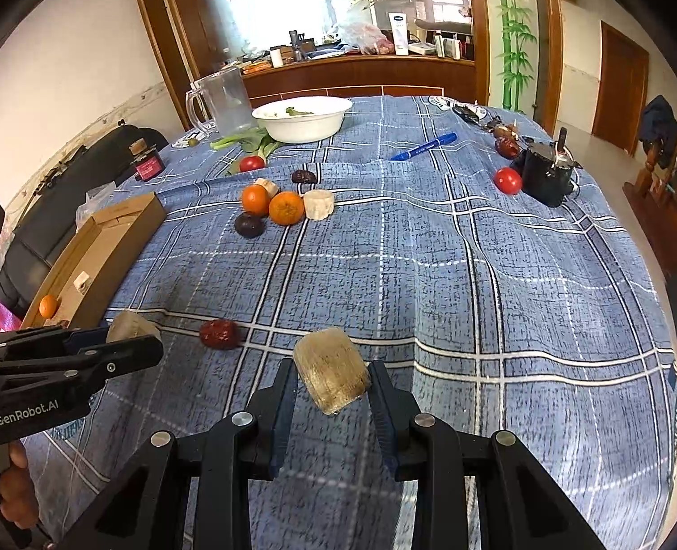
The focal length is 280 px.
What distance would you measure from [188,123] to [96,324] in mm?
1523

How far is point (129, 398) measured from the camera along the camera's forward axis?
0.153 metres

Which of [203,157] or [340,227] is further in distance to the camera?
[203,157]

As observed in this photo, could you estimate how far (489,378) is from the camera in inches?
5.32

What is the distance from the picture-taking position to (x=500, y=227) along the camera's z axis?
8.28 inches

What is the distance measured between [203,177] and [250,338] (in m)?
0.286

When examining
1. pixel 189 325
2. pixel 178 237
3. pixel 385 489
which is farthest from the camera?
pixel 178 237

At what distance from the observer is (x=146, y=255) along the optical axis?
26.8 centimetres

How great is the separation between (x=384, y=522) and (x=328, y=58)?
1.085 meters

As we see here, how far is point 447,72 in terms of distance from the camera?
0.646 m

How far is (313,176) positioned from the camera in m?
0.290

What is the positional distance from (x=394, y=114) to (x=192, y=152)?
405 mm

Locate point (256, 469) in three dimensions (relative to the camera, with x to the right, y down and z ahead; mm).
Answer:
(-22, 52, 58)

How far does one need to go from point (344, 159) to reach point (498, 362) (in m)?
0.286

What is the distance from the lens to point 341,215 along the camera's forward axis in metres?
0.253

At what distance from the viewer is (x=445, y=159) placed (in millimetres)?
302

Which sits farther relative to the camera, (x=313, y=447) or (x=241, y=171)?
(x=241, y=171)

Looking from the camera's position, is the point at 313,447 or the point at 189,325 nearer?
the point at 313,447

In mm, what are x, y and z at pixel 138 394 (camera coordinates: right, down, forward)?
(-155, 89, 155)

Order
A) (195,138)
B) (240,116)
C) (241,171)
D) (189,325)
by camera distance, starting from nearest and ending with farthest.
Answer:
1. (189,325)
2. (241,171)
3. (240,116)
4. (195,138)

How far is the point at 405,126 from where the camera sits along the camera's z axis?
15.13 inches

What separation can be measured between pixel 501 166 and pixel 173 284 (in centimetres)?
39.3

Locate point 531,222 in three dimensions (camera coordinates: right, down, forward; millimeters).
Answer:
(187, -55, 215)
